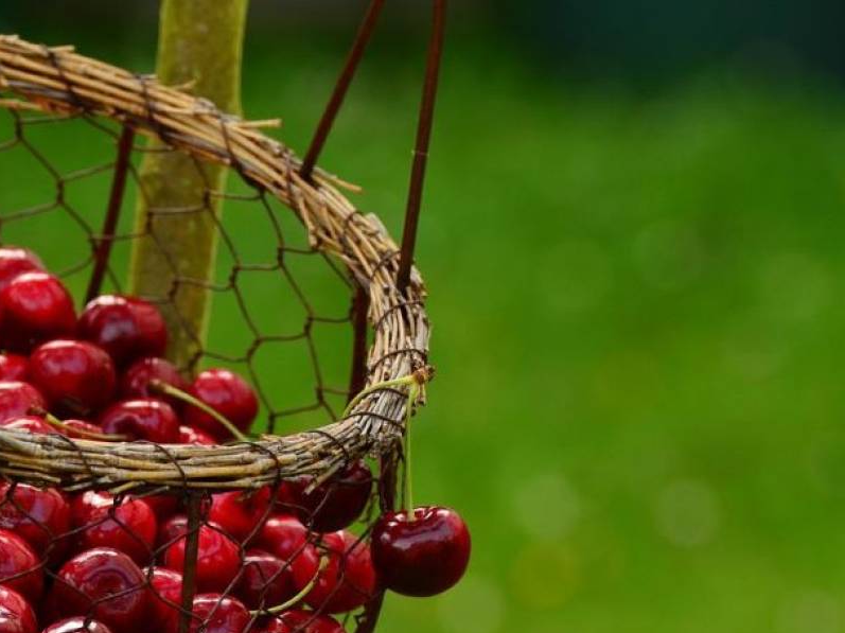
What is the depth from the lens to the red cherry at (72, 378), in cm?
268.8
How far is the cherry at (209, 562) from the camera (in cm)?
261.4
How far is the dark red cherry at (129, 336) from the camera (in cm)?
272.9
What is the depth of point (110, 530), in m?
2.609
